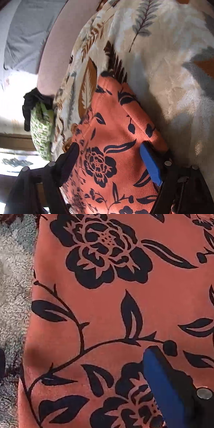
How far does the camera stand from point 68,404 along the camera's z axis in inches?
4.74

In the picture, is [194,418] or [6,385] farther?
[6,385]

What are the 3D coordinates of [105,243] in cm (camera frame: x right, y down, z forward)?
(-0.1, -5.7, 15.9)

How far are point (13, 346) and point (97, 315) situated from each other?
0.062 meters

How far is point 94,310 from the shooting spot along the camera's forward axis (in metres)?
0.140

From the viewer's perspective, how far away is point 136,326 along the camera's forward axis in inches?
5.68

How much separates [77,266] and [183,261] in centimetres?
8.9

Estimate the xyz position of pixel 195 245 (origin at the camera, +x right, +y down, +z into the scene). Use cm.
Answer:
(8.3, -6.5, 18.4)

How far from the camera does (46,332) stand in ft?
0.418

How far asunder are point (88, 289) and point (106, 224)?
6.2 cm

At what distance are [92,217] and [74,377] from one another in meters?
0.126

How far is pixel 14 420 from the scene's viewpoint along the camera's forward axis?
0.418 feet

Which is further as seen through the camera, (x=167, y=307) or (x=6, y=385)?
(x=167, y=307)

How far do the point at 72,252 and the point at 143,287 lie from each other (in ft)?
0.183

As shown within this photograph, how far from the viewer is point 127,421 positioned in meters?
0.125

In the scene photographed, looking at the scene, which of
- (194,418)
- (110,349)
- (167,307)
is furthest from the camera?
(167,307)

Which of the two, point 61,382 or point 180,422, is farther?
point 61,382

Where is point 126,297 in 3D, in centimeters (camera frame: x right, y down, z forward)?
(1.3, -1.5, 15.0)

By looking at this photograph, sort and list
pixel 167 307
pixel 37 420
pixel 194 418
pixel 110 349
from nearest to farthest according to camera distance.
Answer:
pixel 194 418, pixel 37 420, pixel 110 349, pixel 167 307

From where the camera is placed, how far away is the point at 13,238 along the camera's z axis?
0.172 m

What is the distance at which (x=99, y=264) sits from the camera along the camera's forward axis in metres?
0.153

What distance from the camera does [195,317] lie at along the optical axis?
15.8 cm

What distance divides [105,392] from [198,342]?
0.075 m
